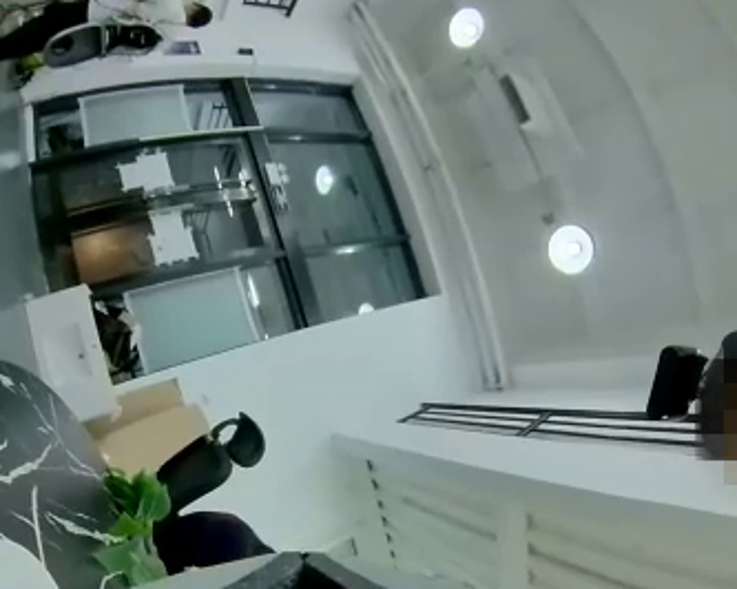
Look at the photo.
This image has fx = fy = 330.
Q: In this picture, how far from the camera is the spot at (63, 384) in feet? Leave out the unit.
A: 5.9
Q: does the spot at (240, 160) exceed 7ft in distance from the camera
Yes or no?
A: yes
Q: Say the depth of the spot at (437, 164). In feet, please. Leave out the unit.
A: 15.7
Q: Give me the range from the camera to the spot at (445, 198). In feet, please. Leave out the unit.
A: 15.7
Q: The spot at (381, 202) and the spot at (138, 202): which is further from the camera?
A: spot at (381, 202)
